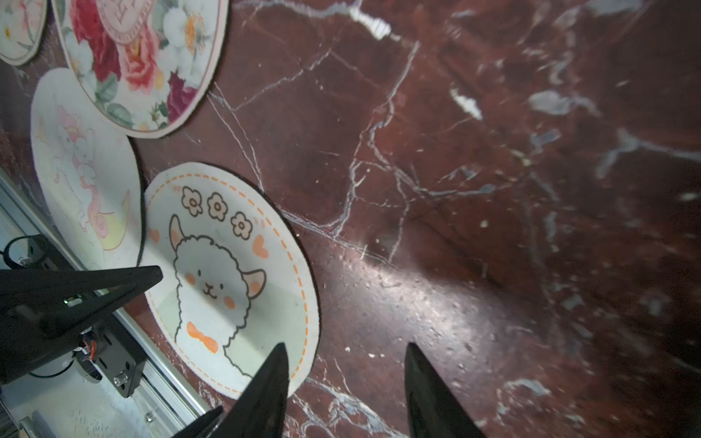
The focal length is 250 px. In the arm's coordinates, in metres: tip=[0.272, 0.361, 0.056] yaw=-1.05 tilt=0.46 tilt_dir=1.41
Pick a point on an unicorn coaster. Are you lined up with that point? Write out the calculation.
Unicorn coaster: at (83, 170)
Where the gripper would land: (374, 299)
Gap right in the picture ~ -0.271 m
Gap up in the picture ~ 0.063 m
Picture right, in the arm's axes = (cos(yaw), sin(yaw)) = (cos(-1.05), sin(-1.05)) = (0.498, -0.867)
Picture up, in the arm's axes = (-sin(yaw), cos(yaw)) = (0.867, 0.498)
Move = gap right * picture right + gap up * picture up = -0.271 * (0.498, -0.867) + 0.063 * (0.867, 0.498) = (-0.080, 0.266) m
New position = tip + move = (0.272, 0.361) + (-0.080, 0.266) = (0.192, 0.627) m
Distance to move = sqrt((-0.080)**2 + 0.266**2) = 0.278 m
Lined up (within 0.02 m)? 0.278 >= 0.02, so no
